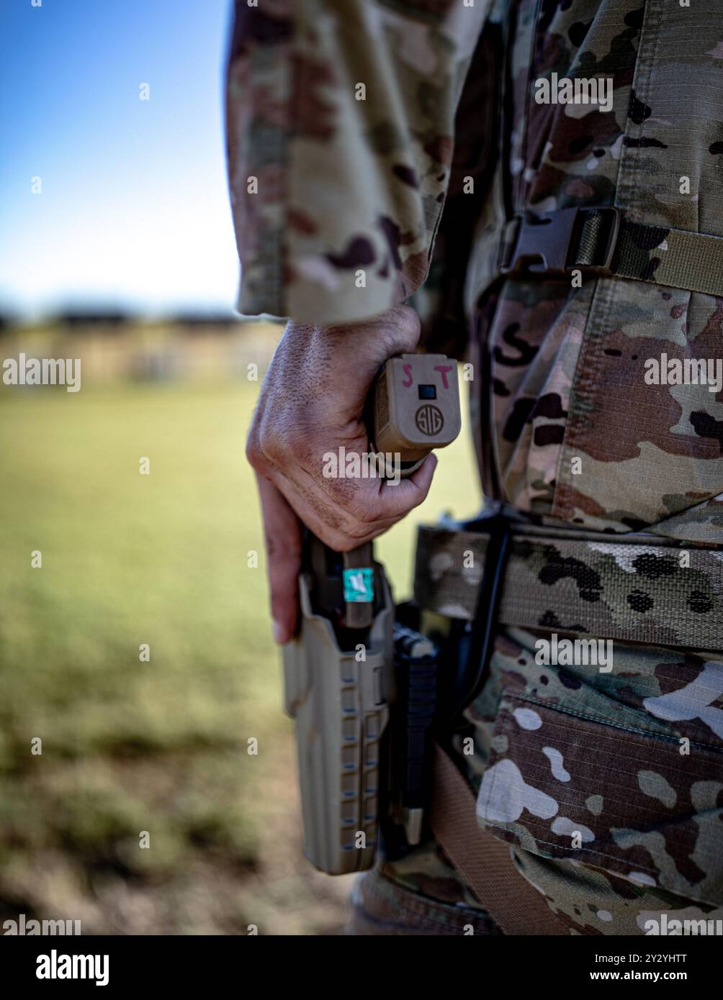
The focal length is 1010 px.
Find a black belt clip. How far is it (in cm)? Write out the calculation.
Pixel: (484, 613)
Edges: (458, 719), (500, 509)
Size in the image = sqrt((500 - 458)^2 + (719 - 509)^2) = 214 px
True size: about 12.2 cm
Depth = focal length * true size / size in the image = 1010 * 12.2 / 214 = 57.6 cm
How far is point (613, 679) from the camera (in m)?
0.524
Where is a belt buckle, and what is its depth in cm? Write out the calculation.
Pixel: (559, 242)
Edges: (503, 261), (618, 230)
Size in the image = sqrt((618 - 503)^2 + (261 - 230)^2) = 119 px
True size: about 6.3 cm
Depth = focal length * true size / size in the image = 1010 * 6.3 / 119 = 53.5 cm
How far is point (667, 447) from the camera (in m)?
0.516
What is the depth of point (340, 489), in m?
0.511
